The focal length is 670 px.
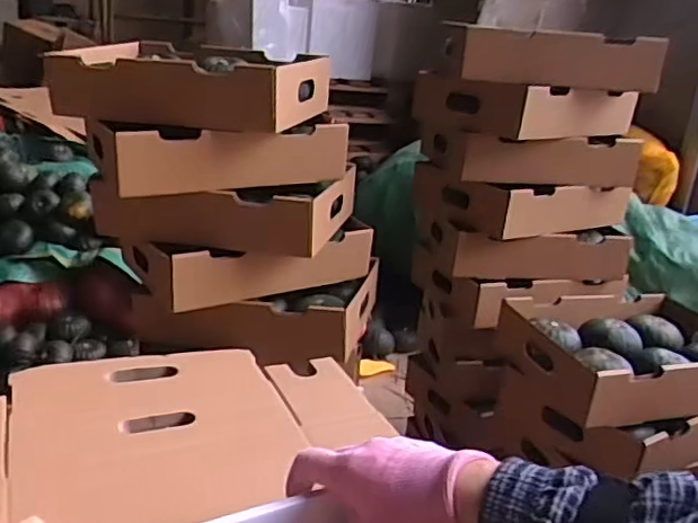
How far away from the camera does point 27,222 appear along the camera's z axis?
1.849 metres

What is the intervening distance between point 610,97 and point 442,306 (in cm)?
47.8

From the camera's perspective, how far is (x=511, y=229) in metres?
1.136

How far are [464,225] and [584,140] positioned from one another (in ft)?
0.832

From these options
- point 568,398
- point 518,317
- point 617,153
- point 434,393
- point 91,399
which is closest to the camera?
point 91,399

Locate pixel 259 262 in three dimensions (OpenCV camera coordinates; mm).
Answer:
(-129, 1, 974)

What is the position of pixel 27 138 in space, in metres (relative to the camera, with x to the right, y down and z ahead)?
(-1.069, -0.411, 2.245)

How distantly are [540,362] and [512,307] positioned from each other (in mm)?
118

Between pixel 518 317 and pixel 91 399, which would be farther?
pixel 518 317

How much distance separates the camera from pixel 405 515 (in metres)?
0.393

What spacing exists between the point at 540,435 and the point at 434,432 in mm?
377

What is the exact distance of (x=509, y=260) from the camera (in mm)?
1208

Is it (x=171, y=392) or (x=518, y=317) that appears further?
(x=518, y=317)

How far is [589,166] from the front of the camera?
119.0 centimetres

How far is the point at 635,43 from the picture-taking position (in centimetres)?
107.1

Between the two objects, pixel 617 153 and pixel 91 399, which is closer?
pixel 91 399

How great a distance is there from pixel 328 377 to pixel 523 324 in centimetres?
42.5

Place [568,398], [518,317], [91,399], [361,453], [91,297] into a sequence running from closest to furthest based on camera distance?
[361,453] < [91,399] < [568,398] < [518,317] < [91,297]

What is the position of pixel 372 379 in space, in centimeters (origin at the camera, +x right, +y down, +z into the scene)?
(6.4, 31.8, 181.9)

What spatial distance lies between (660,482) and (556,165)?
2.926 ft

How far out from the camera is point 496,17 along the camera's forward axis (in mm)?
2628

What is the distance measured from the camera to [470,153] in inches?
45.61

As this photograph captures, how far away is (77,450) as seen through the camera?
0.604m
